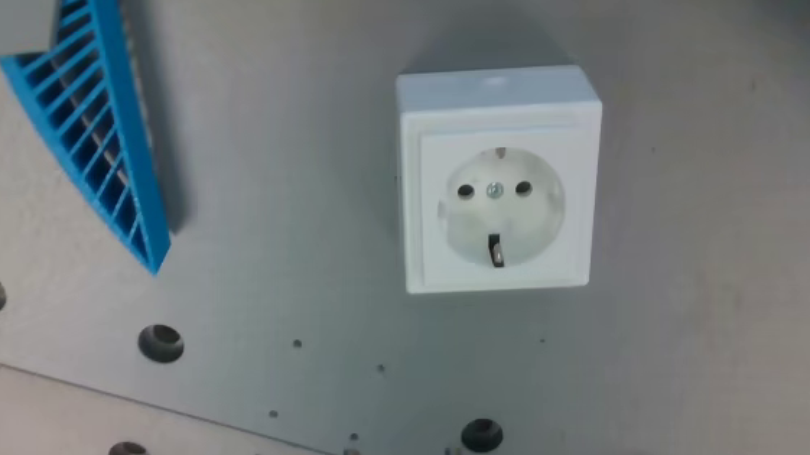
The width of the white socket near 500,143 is 6.0cm.
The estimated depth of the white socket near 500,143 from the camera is 26.4cm.
